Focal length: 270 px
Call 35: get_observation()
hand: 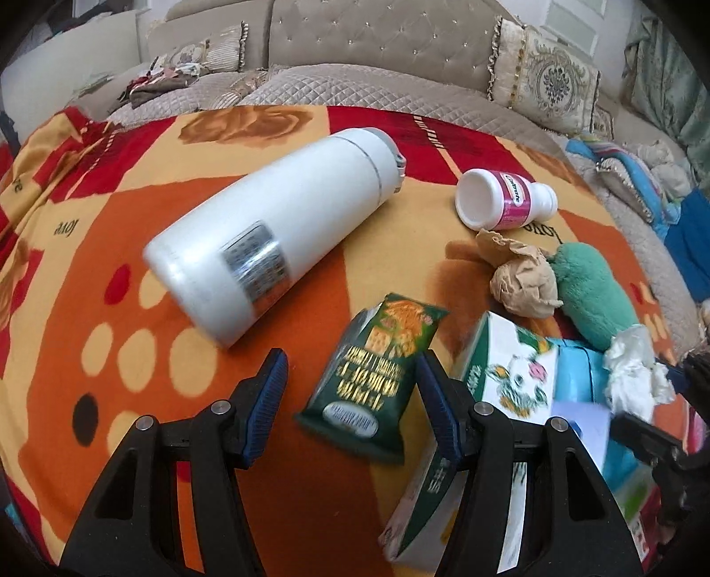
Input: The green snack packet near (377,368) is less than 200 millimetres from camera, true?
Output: Yes
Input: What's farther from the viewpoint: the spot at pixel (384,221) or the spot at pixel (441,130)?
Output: The spot at pixel (441,130)
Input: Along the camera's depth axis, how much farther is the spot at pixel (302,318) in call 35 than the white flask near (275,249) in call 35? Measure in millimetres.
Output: Approximately 34 millimetres
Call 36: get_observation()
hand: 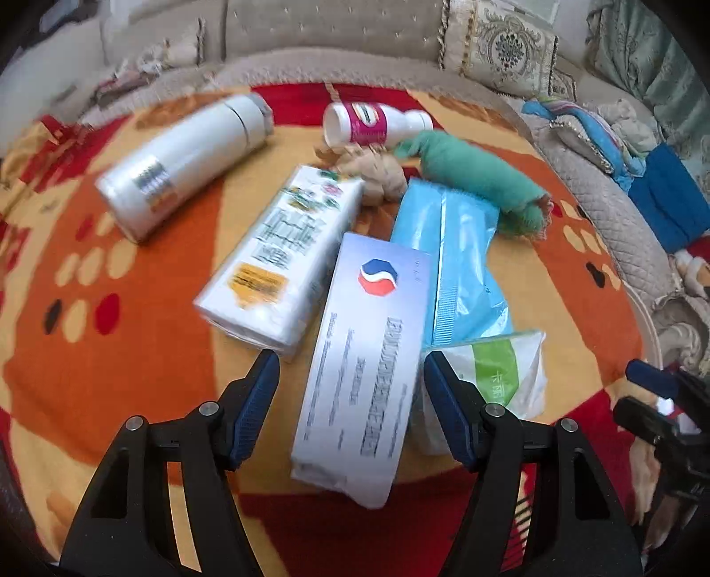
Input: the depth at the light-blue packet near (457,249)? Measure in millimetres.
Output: Approximately 156 millimetres
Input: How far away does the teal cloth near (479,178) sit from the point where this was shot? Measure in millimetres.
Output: Approximately 178 millimetres
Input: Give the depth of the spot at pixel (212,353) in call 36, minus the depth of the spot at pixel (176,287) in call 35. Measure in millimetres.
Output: 50 millimetres
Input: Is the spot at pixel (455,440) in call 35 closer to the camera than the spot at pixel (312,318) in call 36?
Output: Yes
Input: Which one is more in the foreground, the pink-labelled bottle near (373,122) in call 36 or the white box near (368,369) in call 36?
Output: The white box
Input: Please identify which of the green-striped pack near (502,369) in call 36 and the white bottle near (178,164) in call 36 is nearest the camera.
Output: The green-striped pack
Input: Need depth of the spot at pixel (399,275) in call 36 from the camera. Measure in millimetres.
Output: Approximately 127 millimetres
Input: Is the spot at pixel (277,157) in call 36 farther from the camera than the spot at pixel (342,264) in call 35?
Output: Yes
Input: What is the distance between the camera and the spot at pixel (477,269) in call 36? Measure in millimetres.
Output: Approximately 150 millimetres
